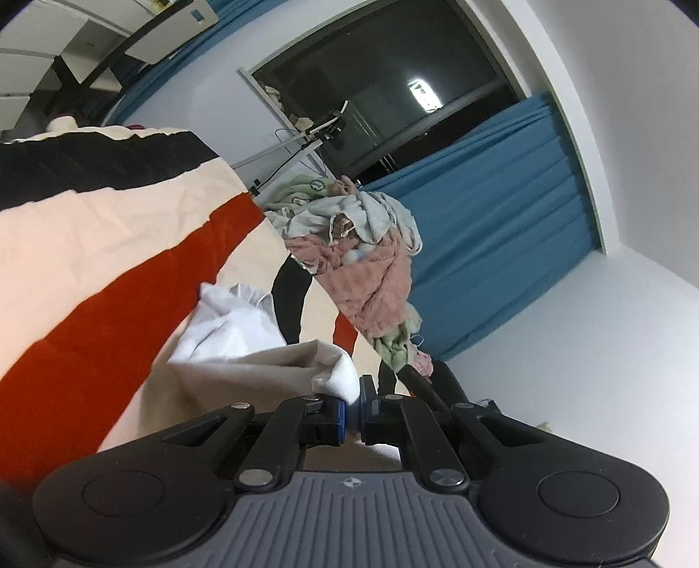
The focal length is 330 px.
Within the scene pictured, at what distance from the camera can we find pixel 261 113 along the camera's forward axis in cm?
156.1

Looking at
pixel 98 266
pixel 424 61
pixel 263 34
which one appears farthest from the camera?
pixel 424 61

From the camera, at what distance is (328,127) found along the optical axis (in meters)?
1.387

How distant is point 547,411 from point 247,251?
1830mm

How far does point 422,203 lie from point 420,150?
379 millimetres

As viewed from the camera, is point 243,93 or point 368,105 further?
point 368,105

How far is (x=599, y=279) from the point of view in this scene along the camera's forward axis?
1.963 metres

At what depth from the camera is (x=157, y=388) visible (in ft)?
0.816

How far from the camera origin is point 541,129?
1695 millimetres

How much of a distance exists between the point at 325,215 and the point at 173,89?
1.253 meters

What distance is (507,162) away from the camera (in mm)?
1815

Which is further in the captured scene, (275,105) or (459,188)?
(459,188)

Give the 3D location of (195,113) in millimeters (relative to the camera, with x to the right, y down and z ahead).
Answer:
(-910, -1094, 1471)

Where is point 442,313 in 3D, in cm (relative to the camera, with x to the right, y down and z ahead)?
(62.7, 6.5, 225.9)

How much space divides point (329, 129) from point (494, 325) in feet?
5.994

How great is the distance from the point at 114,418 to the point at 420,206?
191.0 cm

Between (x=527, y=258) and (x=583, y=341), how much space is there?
747 millimetres

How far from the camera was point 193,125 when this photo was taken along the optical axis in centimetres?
149.8

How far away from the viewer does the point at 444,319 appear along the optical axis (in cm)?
228.8

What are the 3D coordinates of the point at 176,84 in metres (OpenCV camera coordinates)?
(-1.029, -1.273, 1.356)

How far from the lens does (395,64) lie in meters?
1.595

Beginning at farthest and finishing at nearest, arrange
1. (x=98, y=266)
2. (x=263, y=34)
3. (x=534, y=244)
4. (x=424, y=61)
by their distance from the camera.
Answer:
(x=534, y=244), (x=424, y=61), (x=263, y=34), (x=98, y=266)

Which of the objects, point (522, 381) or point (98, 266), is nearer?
point (98, 266)
